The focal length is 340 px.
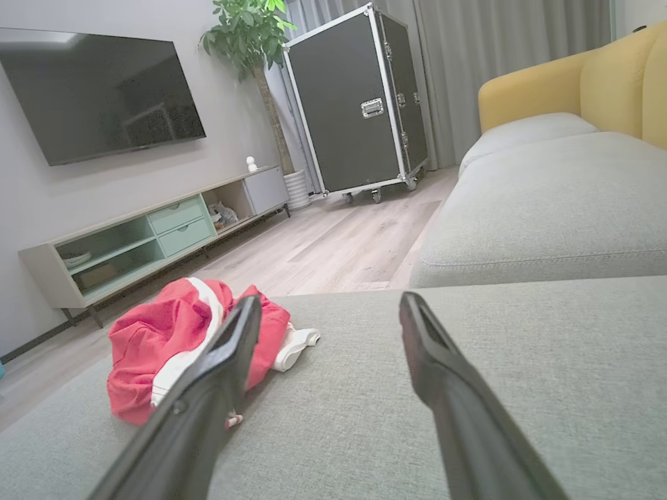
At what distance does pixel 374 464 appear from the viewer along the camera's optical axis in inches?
8.30

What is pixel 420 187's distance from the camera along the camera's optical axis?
2853 millimetres

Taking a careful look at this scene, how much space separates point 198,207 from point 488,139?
1.84m

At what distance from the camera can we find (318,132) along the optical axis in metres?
2.73

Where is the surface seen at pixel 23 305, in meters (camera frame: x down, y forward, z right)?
(0.288, 1.714, -1.640)

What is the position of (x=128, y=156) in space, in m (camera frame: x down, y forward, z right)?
(-0.627, 2.307, -1.379)

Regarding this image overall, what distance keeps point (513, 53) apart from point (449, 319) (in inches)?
133.56

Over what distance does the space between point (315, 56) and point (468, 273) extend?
2440mm

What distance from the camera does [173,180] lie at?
2.59m

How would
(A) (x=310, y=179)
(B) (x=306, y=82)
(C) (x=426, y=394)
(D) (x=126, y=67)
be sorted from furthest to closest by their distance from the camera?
(A) (x=310, y=179) > (B) (x=306, y=82) > (D) (x=126, y=67) > (C) (x=426, y=394)

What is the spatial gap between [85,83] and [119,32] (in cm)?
56.6

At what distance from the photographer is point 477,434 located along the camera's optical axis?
2.45 inches

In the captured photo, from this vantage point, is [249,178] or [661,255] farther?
[249,178]

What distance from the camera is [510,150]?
128.3 cm

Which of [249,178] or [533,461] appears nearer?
[533,461]

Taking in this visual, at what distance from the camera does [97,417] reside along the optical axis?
13.71 inches

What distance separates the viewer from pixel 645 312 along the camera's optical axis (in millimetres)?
284

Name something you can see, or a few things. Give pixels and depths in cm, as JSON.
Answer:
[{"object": "low cabinet", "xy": [159, 236], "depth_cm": 207.3}]
